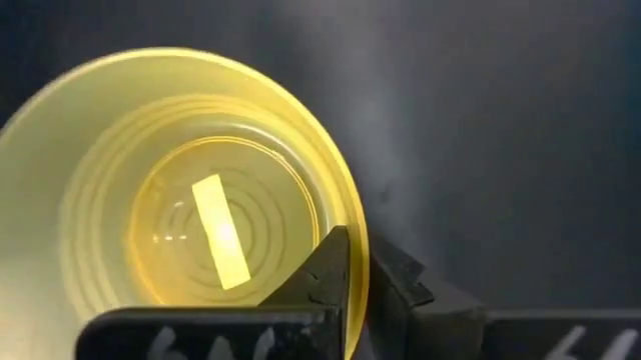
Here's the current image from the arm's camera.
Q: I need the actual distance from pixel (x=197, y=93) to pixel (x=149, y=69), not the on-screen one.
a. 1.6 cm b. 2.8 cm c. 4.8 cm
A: a
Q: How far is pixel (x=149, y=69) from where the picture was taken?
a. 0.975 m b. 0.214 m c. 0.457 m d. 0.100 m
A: d
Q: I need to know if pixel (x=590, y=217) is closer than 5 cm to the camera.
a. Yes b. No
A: b
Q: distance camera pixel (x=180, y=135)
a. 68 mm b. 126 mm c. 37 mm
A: b
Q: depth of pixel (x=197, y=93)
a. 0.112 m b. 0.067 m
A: a
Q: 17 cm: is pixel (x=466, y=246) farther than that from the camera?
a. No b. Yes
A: a
